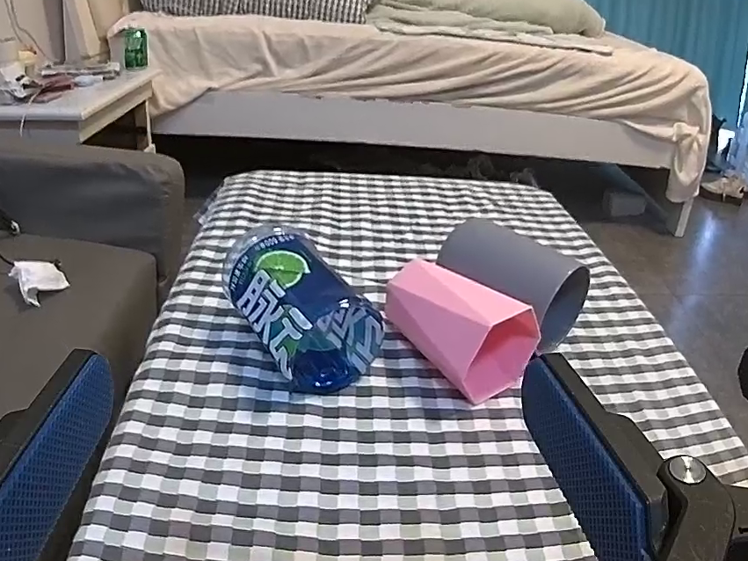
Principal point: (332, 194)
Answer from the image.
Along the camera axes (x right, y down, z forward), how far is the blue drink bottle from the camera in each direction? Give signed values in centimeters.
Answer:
(0.5, 7.0, 29.8)
